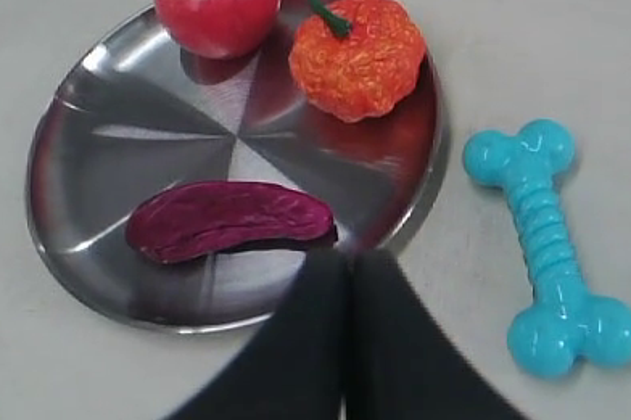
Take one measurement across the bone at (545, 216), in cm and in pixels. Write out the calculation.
True size ≈ 12.4 cm
Opposite edges: (523, 126), (580, 357)
Apparent size = √((580 - 523)² + (357 - 126)²) = 238 px
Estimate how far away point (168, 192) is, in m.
0.443
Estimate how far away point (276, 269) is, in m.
0.440
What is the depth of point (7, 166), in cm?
53.1
